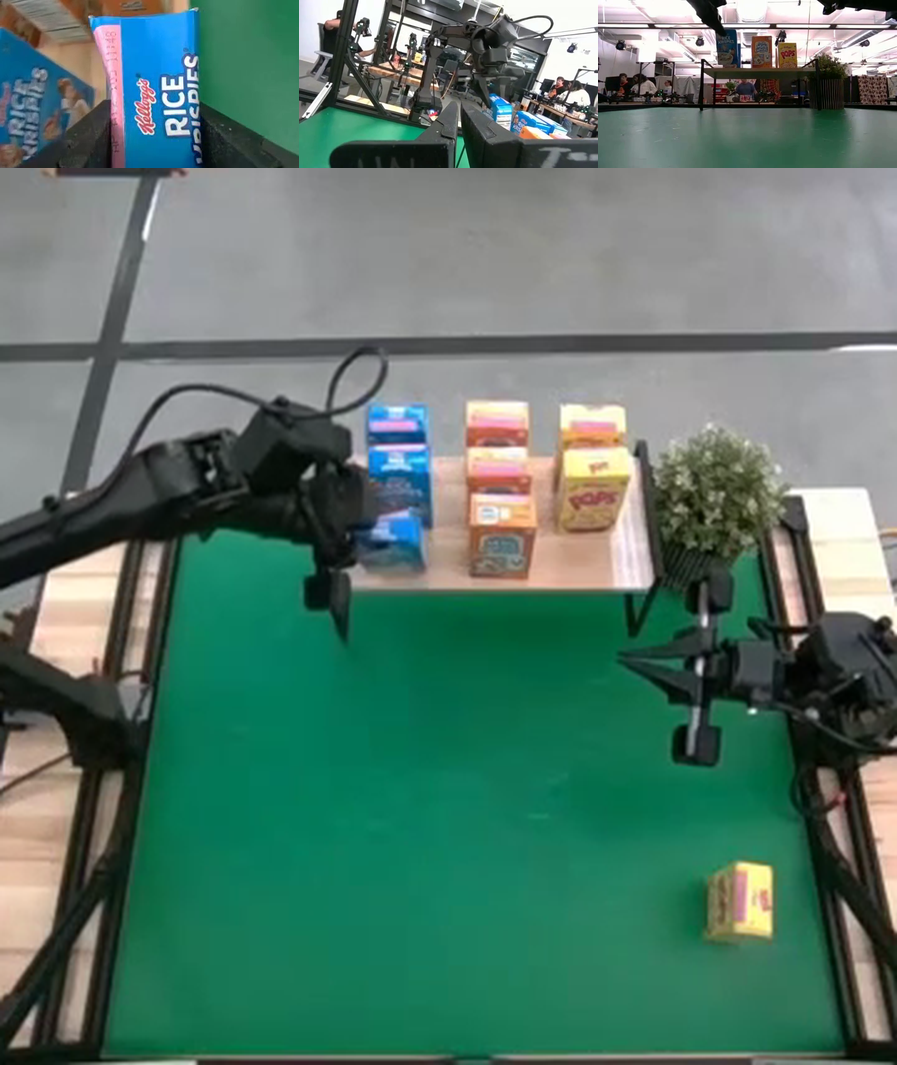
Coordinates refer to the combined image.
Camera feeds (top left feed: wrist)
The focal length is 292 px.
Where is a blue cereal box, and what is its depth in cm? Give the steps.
Location: (156, 121)
Edge pixels: (112, 118), (199, 113)
Size in the image = √((199 − 112)² + (118 − 113)²) = 87 px
Actual size ≈ 2.5 cm
Distance = focal length × actual size ÷ size in the image = 292 × 2.5 ÷ 87 = 8.4 cm
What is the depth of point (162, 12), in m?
0.22
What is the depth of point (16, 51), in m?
0.16
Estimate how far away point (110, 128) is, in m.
0.09
